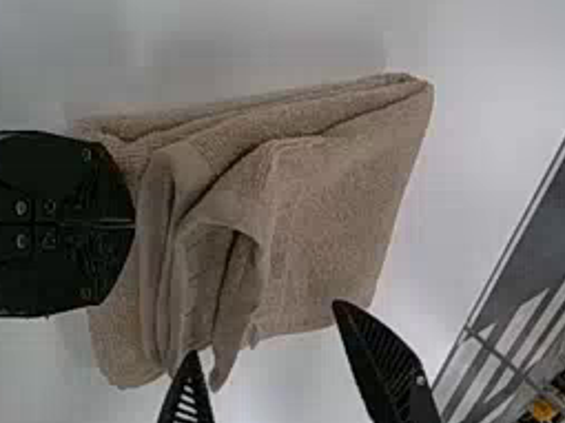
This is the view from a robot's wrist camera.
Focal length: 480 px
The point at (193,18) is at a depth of 21 centimeters.
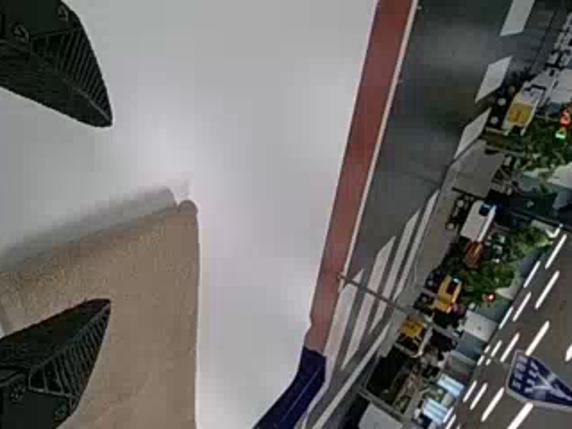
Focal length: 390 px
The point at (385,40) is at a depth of 261 centimeters.
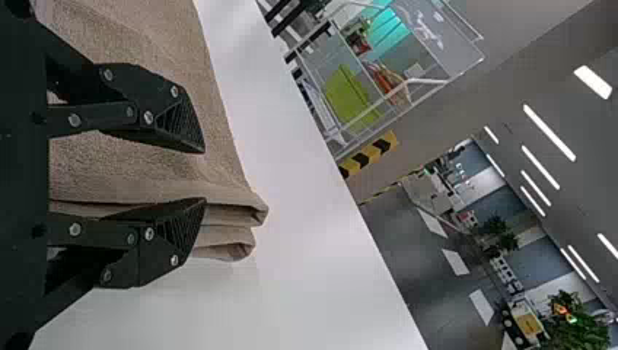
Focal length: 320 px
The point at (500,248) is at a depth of 1055 centimeters.
